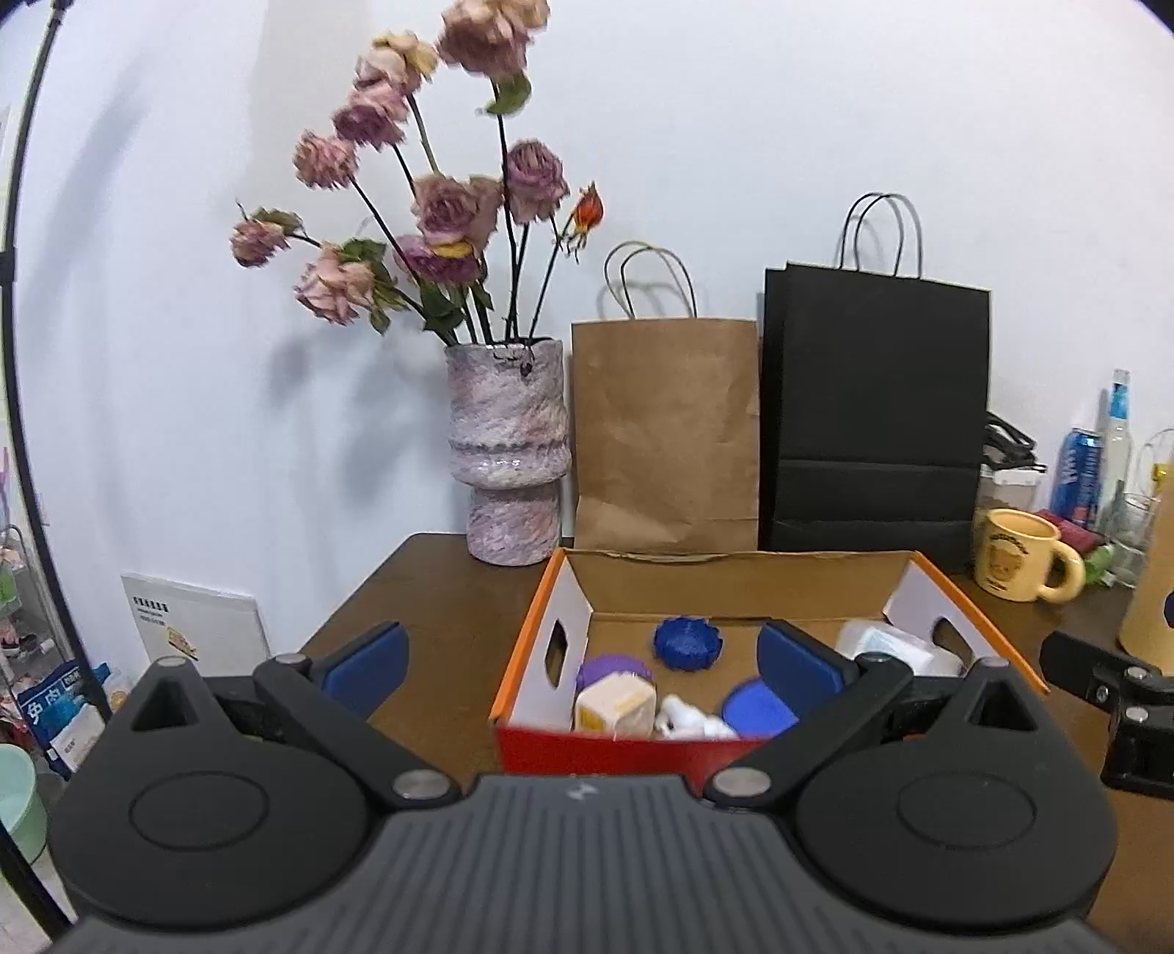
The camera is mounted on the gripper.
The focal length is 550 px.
Please work out how wide the blue ridged lid is. (in centimetres) Leave out the unit.

5.7

The open cardboard box is how far from the camera (centimetres)? Leave out the unit.

46.8

The brown tabletop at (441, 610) is how far from the camera (centimetres)? Leave out the unit.

51.2

How far away from the viewer does the pale cube sit (centimetres)? Leave out the unit.

31.2

How far is the brown tabletop from the vase at (509, 455) (centimetres)? Leave out the unit.

17.0

